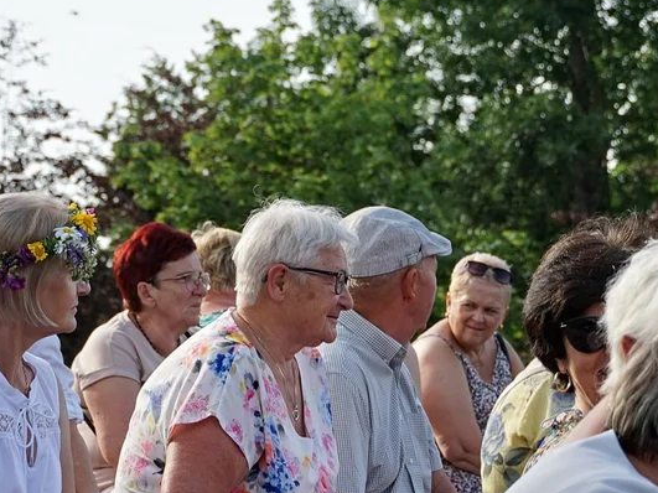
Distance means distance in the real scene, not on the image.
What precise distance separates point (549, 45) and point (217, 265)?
64.8 ft

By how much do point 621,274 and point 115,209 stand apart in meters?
11.0

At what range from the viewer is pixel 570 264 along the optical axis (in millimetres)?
4739

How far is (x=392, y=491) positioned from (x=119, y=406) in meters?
1.49

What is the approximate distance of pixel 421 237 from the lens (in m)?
5.77

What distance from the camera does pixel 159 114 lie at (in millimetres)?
15104

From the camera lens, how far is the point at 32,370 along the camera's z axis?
479 centimetres

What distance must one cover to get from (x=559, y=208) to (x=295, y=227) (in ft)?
72.4

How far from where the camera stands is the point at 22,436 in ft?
14.9

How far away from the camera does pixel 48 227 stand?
4662 mm

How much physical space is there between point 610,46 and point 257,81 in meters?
13.0

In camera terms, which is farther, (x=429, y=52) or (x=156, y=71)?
(x=429, y=52)

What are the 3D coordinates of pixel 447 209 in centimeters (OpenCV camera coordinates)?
(177, -54, 2488)

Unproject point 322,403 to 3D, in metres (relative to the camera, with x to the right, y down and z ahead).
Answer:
(-0.02, 0.49, 5.14)

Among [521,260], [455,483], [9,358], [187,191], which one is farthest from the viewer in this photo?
[521,260]

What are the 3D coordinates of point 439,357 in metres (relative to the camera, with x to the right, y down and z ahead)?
(0.47, 0.47, 7.12)

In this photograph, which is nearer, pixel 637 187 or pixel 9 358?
pixel 9 358

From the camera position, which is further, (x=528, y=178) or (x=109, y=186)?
(x=528, y=178)

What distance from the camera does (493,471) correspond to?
204 inches

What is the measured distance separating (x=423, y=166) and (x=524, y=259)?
3.77m

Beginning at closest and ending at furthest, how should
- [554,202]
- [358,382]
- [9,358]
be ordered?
[9,358]
[358,382]
[554,202]

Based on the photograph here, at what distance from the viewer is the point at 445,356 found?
7.13m

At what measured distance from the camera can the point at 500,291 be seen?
286 inches
